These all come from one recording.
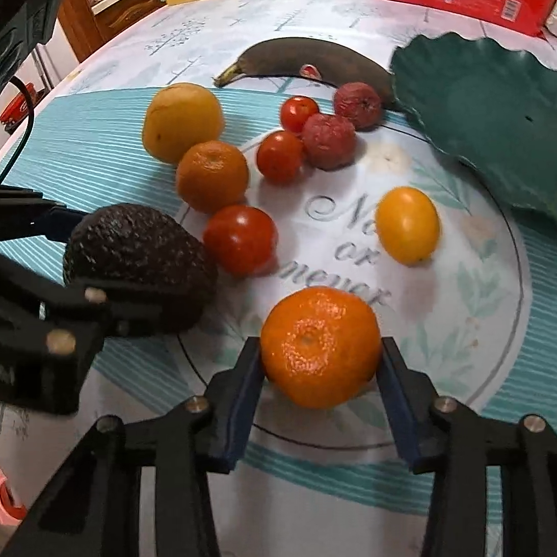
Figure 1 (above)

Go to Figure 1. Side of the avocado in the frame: left.
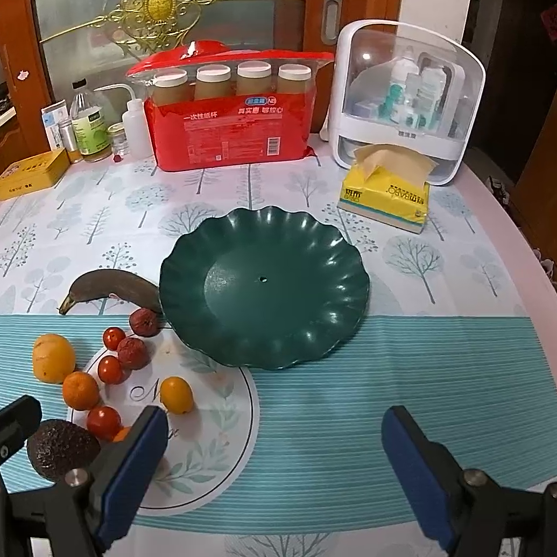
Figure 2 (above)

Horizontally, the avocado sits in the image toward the left.
